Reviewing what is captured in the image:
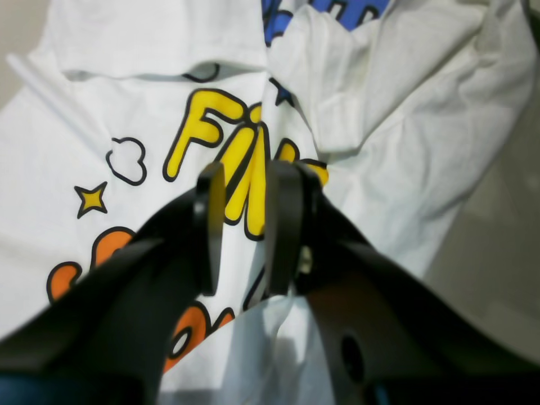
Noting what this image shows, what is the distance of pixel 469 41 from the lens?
0.599ft

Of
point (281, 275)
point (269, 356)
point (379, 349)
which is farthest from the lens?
point (269, 356)

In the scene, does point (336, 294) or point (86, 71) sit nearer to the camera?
point (336, 294)

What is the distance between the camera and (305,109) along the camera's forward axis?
0.556 feet

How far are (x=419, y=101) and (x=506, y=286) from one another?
10.1cm

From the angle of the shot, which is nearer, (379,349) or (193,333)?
(379,349)

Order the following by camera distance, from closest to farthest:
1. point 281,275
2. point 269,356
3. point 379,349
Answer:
point 379,349 < point 281,275 < point 269,356

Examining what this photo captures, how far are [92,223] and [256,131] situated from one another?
0.330 feet

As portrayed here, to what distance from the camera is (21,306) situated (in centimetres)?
14.7

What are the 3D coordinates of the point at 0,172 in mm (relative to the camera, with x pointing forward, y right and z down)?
(167, -153, -17)

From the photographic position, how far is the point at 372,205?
0.500 ft

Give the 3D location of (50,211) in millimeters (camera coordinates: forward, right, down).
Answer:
(160, -119, 5)

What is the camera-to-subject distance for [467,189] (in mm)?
157

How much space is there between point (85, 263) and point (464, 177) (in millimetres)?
197

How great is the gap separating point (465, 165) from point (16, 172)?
9.53 inches

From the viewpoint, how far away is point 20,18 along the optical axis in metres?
0.202

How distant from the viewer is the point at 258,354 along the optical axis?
0.460 feet

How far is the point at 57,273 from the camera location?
0.495ft

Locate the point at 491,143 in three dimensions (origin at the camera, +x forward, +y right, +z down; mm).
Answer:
(163, 115, -31)

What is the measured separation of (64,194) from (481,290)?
0.218m

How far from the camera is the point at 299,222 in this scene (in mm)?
83

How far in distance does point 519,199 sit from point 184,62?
19.7cm
